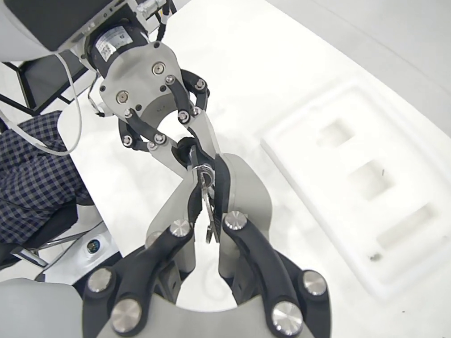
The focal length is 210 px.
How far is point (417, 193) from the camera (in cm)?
31.4
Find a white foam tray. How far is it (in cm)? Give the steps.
Position in the image: (389, 203)
Opposite edges: (314, 98), (435, 265)
Size in the image = √((435 − 314)² + (265 − 98)²) = 206 px
Real size ≈ 32.2 cm
Distance = focal length × real size ÷ size in the image = 210 × 32.2 ÷ 206 = 32.8 cm
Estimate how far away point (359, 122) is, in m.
0.357
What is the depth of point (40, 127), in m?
0.643
